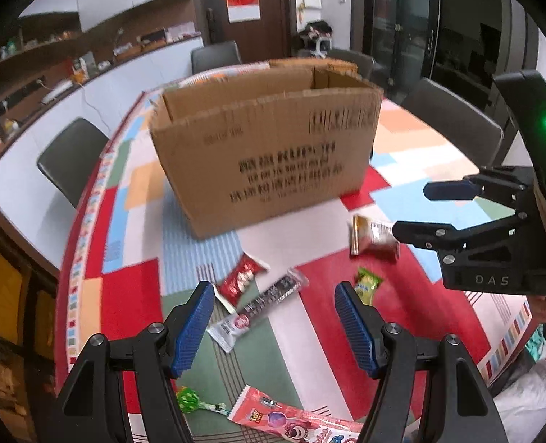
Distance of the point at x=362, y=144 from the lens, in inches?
8.9 inches.
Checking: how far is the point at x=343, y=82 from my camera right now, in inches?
9.4 inches.
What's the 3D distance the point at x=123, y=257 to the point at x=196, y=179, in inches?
6.7 inches.
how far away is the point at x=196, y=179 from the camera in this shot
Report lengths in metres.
0.191 metres.
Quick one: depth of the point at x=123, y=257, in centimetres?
25.1 centimetres.
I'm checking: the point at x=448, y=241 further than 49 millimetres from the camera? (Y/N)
Y.
